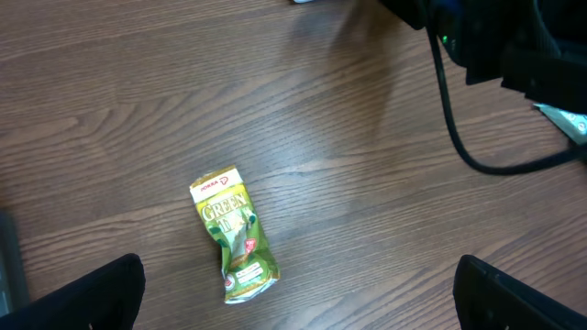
The distance from the camera to the point at (477,20) comes out to 178 millimeters.
The camera is separated from the point at (253,47) by 378 millimeters.
Comparing how far the point at (394,19) and the point at (227,140) are from the camera, the nearer is the point at (227,140).
Looking at the point at (160,207) and the point at (544,226), the camera sits closer to the point at (160,207).
From the viewpoint of this photo, the point at (201,236) is 337 millimeters away.
The vector from the point at (201,236) to the point at (544,226) has a length of 442 millimeters.
In the real scene, the point at (253,47) and the point at (477,20) are separated by 266 millimeters, point to point.
